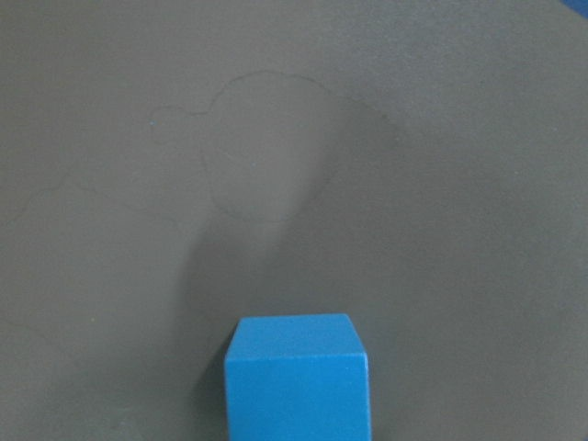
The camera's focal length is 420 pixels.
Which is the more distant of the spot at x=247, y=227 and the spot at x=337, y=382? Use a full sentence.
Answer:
Of the pair the spot at x=247, y=227 and the spot at x=337, y=382, the one farther out is the spot at x=247, y=227.
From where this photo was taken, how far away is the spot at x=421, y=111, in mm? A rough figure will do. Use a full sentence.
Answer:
The distance between the lens and the spot at x=421, y=111 is 193 millimetres.
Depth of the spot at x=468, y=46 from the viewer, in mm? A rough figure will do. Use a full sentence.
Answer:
Seen from the camera, the spot at x=468, y=46 lies at a depth of 191 millimetres.
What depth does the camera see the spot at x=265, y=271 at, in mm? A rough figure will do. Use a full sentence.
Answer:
The camera is separated from the spot at x=265, y=271 by 196 millimetres.
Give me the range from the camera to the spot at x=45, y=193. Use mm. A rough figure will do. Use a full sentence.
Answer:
In camera coordinates, the spot at x=45, y=193 has a depth of 191 millimetres.
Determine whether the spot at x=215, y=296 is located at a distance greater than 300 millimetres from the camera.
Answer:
No.
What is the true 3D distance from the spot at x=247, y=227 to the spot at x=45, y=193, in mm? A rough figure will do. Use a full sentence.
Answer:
distance from the spot at x=247, y=227 to the spot at x=45, y=193 is roughly 92 millimetres
